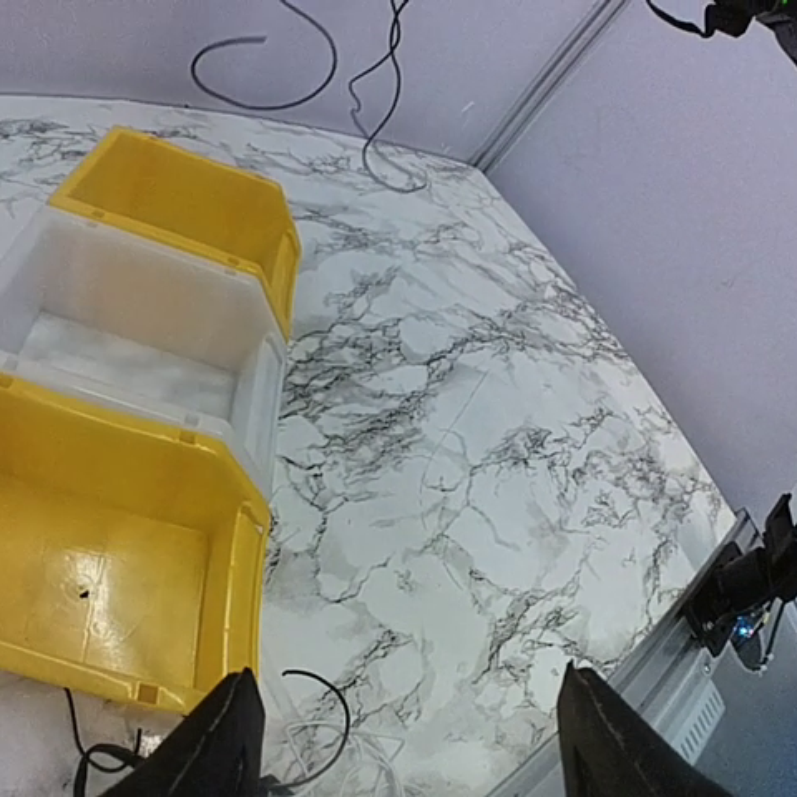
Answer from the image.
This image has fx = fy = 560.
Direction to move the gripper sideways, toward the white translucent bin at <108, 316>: left.
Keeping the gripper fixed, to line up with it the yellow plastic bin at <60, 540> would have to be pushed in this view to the right.
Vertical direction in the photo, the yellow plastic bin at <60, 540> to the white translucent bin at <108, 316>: up.
